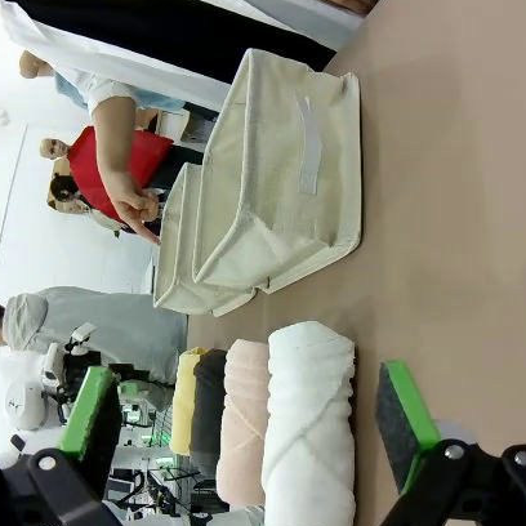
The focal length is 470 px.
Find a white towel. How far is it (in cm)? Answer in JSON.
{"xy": [308, 472], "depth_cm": 37.8}
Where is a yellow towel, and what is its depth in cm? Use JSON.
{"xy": [179, 399], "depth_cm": 92.4}
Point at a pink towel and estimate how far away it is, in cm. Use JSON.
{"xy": [245, 417], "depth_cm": 57.0}
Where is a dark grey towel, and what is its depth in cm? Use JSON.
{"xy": [205, 449], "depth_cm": 71.4}
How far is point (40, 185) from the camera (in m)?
4.533
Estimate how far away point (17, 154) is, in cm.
448.9
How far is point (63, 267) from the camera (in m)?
4.431
